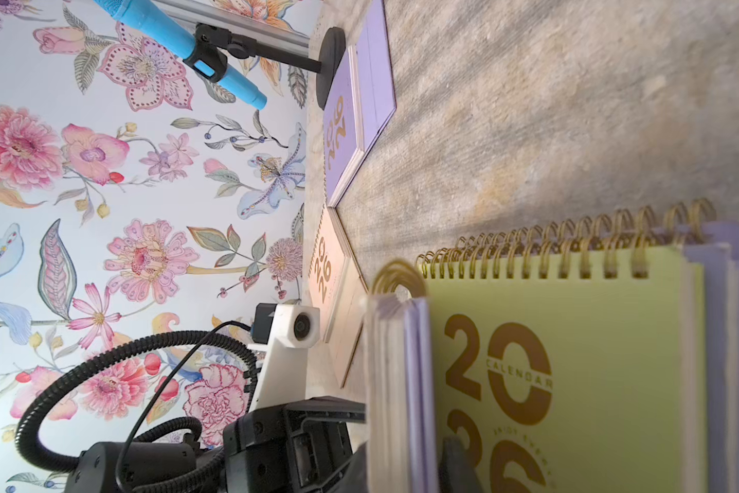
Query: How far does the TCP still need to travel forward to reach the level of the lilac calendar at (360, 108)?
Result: 39.0 centimetres
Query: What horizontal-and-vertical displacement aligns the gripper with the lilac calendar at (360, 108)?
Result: 5.0 centimetres left and 6.5 centimetres up
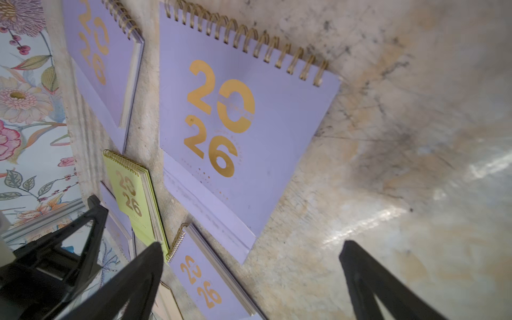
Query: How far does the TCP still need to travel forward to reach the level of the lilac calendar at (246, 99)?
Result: 7.0 centimetres
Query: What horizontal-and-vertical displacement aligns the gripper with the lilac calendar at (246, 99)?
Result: 0.4 centimetres left and 6.3 centimetres up
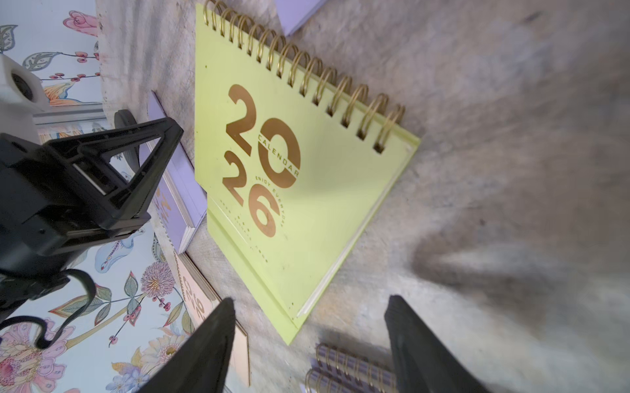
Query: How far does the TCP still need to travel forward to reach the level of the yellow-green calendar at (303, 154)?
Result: 4.7 centimetres
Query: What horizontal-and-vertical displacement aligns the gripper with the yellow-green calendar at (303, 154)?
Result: 0.3 centimetres left and 5.2 centimetres up
